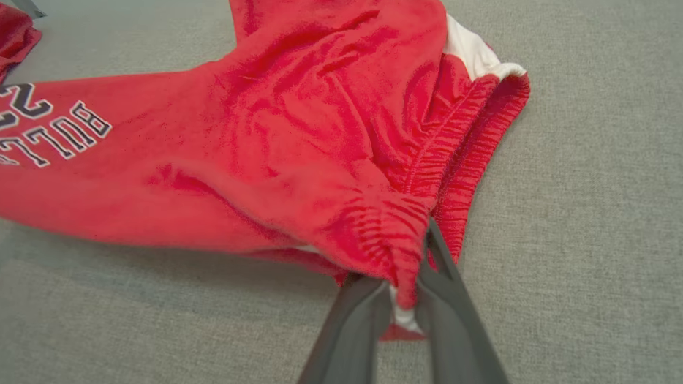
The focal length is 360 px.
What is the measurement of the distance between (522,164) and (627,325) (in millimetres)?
87

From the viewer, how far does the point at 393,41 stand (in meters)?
0.23

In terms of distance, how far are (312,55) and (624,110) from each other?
0.19 m

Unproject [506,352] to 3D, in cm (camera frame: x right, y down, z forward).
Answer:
(6.7, 6.5, 13.7)

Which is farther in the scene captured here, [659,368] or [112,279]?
[112,279]

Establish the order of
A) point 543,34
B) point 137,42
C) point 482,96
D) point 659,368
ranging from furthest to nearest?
point 137,42, point 543,34, point 482,96, point 659,368

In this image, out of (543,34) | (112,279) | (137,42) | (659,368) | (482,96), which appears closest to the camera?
(659,368)

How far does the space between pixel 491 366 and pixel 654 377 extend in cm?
11.8

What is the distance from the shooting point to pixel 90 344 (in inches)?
7.57

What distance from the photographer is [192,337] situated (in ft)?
0.58

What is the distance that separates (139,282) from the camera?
0.20 meters

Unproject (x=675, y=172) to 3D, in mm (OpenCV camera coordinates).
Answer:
(165, -10, 157)

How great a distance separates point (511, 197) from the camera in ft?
0.56

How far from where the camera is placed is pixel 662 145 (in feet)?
0.55

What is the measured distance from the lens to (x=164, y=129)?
227mm

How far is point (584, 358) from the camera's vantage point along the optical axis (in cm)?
12.8

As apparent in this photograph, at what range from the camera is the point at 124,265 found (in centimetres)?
21.0

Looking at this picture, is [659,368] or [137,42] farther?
[137,42]

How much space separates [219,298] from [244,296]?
1.3cm

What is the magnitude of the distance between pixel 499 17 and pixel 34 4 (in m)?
1.08

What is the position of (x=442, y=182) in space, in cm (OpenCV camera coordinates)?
(4.9, -0.5, 17.0)

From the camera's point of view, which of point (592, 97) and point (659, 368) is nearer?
point (659, 368)

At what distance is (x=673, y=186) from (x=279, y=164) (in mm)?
198
